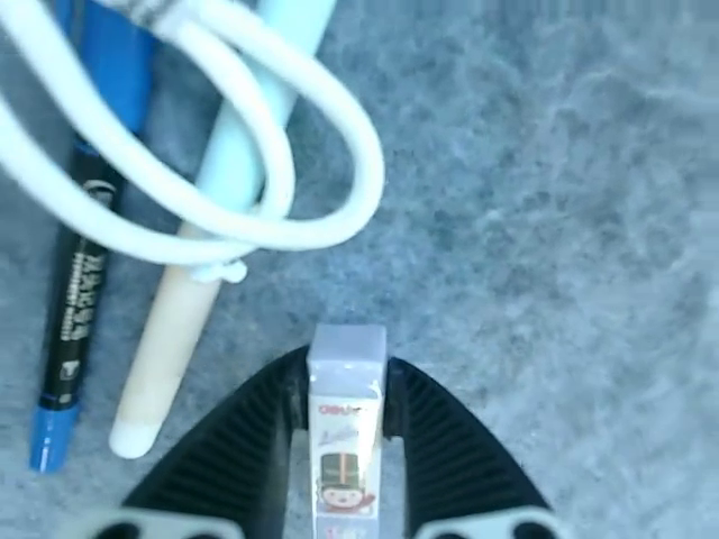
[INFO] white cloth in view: N.
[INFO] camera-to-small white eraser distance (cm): 11.4
